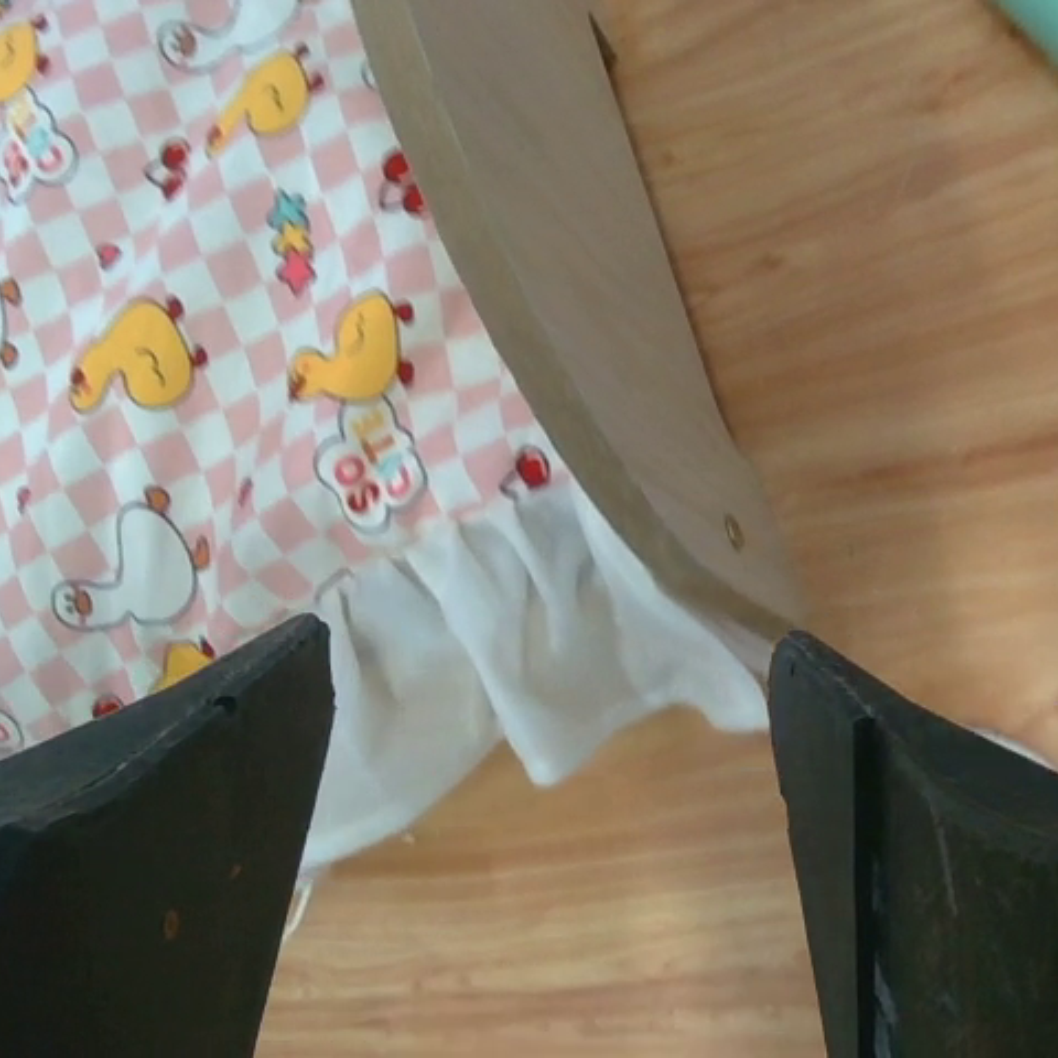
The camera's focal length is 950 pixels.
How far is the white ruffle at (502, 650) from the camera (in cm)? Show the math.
Physical span ≈ 8.3 cm
Opposite edges: (462, 524), (546, 784)
Span in the image = √((546 − 462)² + (784 − 524)²) = 273 px
Distance = focal length × physical span ÷ span in the image = 950 × 8.3 ÷ 273 = 28.9 cm
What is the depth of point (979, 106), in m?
0.41
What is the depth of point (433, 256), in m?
0.30
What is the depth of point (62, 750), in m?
0.10
